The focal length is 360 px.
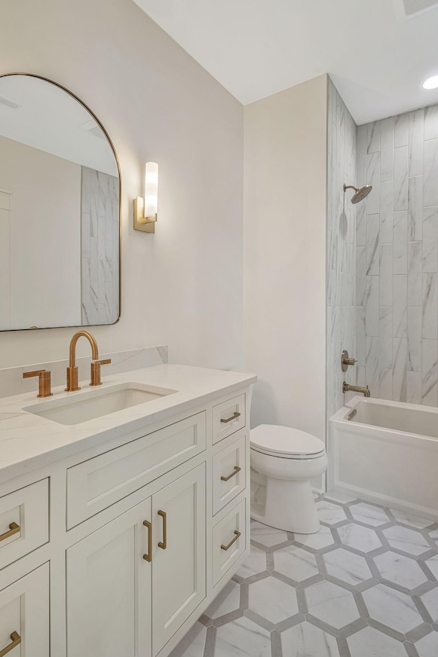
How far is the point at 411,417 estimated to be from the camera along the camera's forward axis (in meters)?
2.59

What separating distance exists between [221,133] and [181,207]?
0.72 meters

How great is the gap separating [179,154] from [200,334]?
103 cm

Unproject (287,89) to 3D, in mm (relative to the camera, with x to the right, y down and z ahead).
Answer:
(460, -1607, 2336)

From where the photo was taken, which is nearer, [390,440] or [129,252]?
[129,252]

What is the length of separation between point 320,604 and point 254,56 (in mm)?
2753

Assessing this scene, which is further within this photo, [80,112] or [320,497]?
[320,497]

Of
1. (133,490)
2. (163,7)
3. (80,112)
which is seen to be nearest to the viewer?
(133,490)

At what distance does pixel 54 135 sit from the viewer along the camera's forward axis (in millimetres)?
1330

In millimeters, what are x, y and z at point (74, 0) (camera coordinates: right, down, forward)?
(-576, -1307, 1381)

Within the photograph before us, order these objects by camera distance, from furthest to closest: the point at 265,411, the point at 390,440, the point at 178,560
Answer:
the point at 265,411 → the point at 390,440 → the point at 178,560

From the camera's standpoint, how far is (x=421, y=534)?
1879 mm

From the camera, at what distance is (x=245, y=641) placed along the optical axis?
1.28 meters

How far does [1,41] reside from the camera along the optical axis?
3.82 ft

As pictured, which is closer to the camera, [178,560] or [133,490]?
[133,490]

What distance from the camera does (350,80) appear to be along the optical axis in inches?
89.2

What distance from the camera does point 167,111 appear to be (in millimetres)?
1853

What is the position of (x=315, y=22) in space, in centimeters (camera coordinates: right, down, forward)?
(50, -159, 180)

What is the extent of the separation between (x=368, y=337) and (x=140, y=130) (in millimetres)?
2274

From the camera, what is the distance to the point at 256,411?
2.59 m

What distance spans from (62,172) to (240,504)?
1506mm

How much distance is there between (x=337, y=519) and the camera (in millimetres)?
2016

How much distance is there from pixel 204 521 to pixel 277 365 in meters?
1.36
